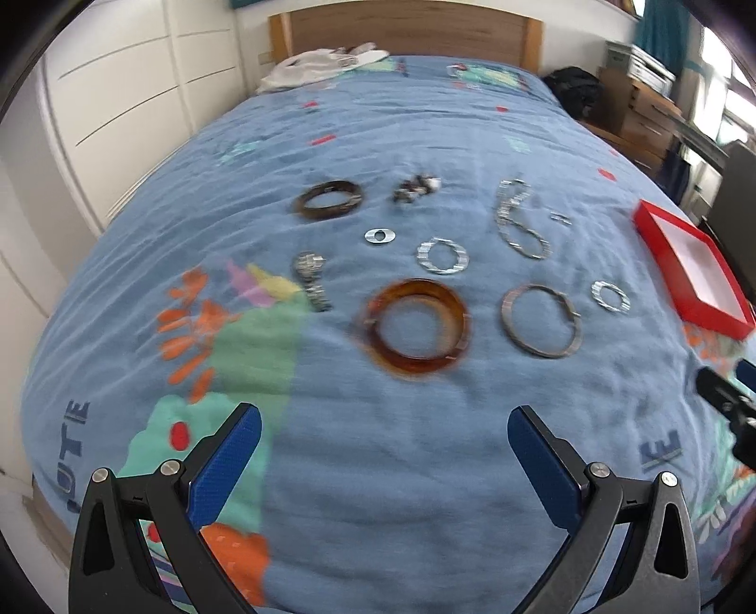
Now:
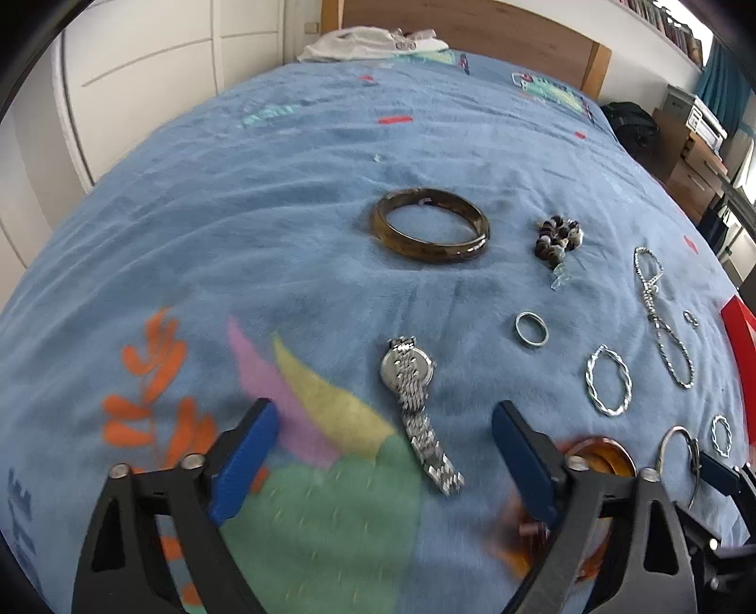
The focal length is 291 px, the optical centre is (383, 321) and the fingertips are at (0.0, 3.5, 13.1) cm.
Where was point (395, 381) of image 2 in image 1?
[299, 269]
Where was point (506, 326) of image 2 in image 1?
[362, 237]
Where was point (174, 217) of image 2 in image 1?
[188, 226]
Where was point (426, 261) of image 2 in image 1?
[322, 217]
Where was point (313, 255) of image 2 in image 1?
[265, 226]
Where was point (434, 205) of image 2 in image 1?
[335, 190]
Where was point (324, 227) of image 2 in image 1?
[271, 214]
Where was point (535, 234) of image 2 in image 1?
[397, 189]
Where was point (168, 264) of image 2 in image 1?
[191, 247]
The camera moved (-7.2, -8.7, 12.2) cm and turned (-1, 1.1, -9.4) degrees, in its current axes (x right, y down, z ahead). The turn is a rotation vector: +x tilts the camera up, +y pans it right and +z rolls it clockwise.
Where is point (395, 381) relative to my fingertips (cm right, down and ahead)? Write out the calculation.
Match in image 1: (299, 269)
Lens distortion: small
With the camera's turn undone = (299, 269) rotated by (1, -1.1, 9.4) degrees = (303, 250)
Parallax in y = 250 - 381 = -131 px
Pixels from centre = 250 - 321 = -71 px
Depth = (focal length × move down - pixels from centre × move ahead) / parallax = (291 × (-8.7) - (-71) × 12.2) / (-131) = (-2531.7 - (-866.2)) / (-131) = -1665.5 / (-131) = 12.7 cm
Right of the camera = (x - centre x) × depth / focal length = (395 - 383) × 12.7 / 291 = 0.5 cm
Down from the camera = (y - centre y) × depth / focal length = (381 - 321) × 12.7 / 291 = 2.6 cm
Offset = (right, down, depth) - fingertips = (0.5, 2.6, 12.7) - (0.0, 3.5, 13.1) = (0.5, -0.9, -0.4) cm
Would closing now pinch that exact spot? yes
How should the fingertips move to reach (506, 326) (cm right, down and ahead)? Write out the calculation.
Match in image 1: (362, 237)
Lens distortion: small
With the camera's turn undone = (362, 237) rotated by (1, -1.1, 9.4) degrees = (371, 229)
Parallax in x = 371 - 506 = -135 px
Pixels from centre = 371 - 383 = -12 px
Depth = (focal length × move right - pixels from centre × move ahead) / parallax = (291 × (-7.2) - (-12) × 12.2) / (-135) = (-2095.2 - (-146.4)) / (-135) = -1948.8 / (-135) = 14.4 cm
Right of the camera ≈ 6.5 cm
Down from the camera ≈ 0.2 cm
Offset = (right, down, depth) - fingertips = (6.5, 0.2, 14.4) - (0.0, 3.5, 13.1) = (6.5, -3.3, 1.3) cm
Would closing now pinch that exact spot? no
